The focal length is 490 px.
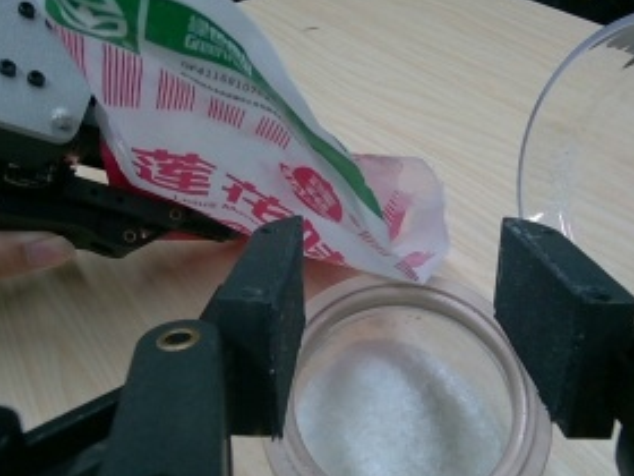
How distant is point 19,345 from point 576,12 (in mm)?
1930

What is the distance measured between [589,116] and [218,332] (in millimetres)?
113

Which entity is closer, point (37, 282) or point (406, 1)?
point (37, 282)

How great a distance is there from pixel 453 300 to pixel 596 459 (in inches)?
4.60

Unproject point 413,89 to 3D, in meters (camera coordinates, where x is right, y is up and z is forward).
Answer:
(0.080, 0.123, 0.400)

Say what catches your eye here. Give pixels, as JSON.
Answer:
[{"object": "clear jar", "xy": [401, 404]}]

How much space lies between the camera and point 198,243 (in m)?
0.304

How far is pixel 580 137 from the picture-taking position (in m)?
0.130

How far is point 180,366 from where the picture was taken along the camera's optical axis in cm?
6.3

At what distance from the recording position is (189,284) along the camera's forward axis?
0.928ft

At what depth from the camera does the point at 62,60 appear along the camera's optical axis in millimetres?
166

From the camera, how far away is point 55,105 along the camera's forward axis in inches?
6.49

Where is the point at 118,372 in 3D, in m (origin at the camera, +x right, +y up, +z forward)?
(-0.096, -0.066, 0.250)

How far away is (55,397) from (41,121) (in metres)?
0.143

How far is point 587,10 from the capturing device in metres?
1.632

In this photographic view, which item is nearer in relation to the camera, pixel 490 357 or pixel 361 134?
pixel 490 357

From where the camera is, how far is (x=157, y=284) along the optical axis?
0.935 feet

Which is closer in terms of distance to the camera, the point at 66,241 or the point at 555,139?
the point at 555,139
